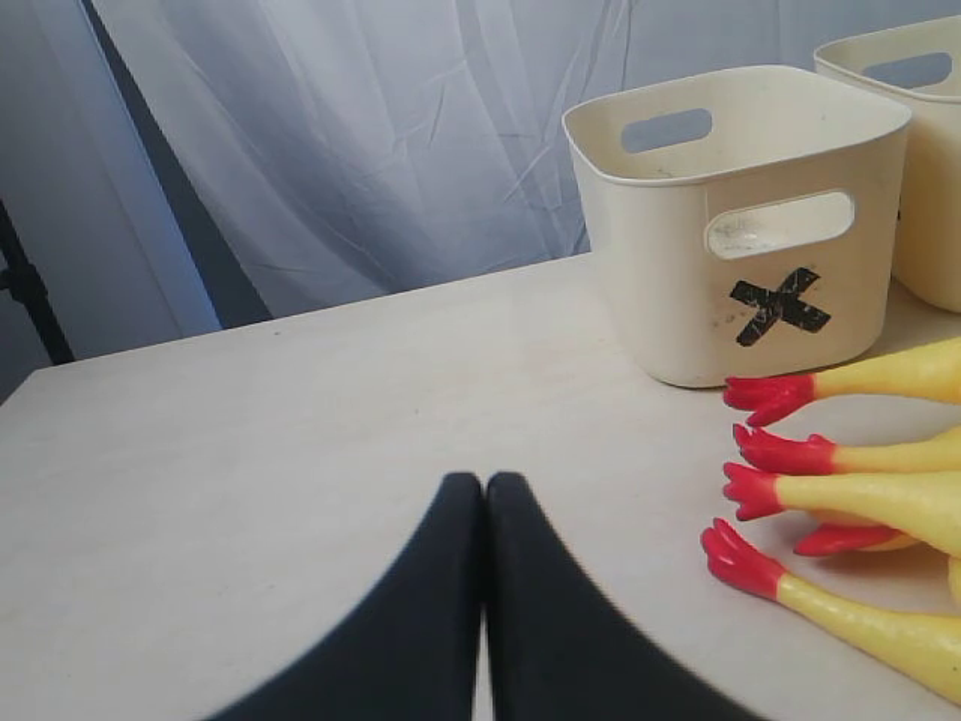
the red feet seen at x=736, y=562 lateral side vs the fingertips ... Right.
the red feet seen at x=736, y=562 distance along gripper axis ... 0.165 m.
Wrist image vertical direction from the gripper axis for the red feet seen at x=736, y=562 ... Down.
